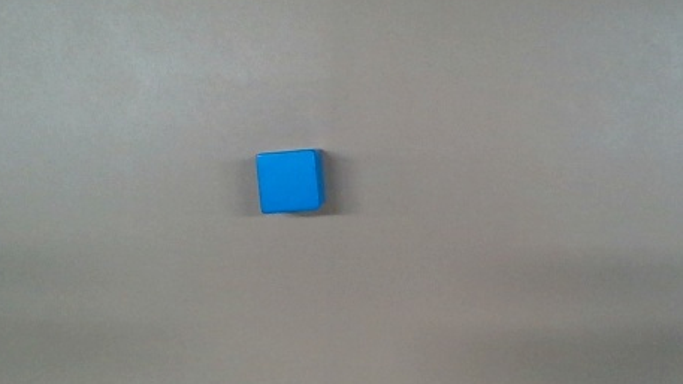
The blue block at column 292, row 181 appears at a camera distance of 47.7 cm.
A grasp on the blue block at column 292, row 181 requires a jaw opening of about 5.3 cm.
